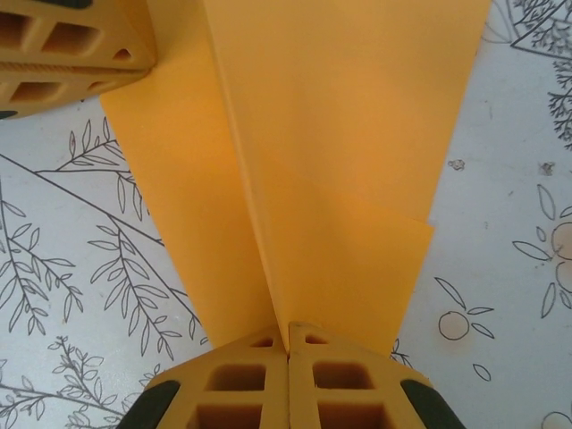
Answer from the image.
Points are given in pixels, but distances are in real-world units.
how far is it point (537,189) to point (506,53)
approx. 4.1 cm
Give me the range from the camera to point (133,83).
approx. 9.9 cm
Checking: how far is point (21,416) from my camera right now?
approx. 9.4 cm
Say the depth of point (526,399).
approx. 9.6 cm
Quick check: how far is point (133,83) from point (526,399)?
approx. 14.0 cm
